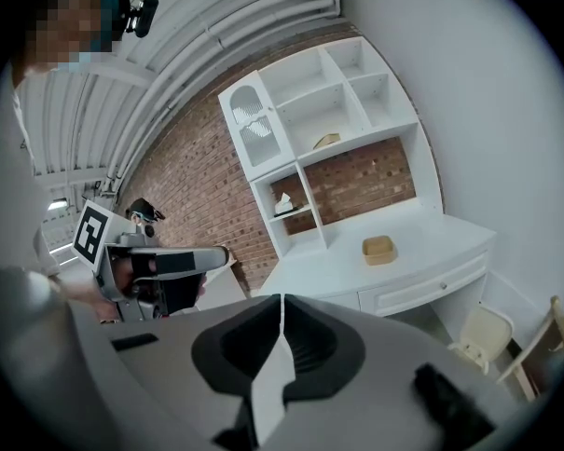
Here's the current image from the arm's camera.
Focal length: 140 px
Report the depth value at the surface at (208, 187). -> About 1.255 m.
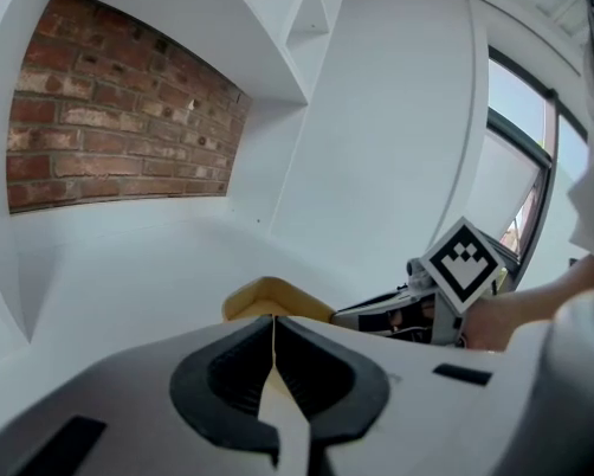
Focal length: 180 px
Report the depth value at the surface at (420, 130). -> About 0.537 m.
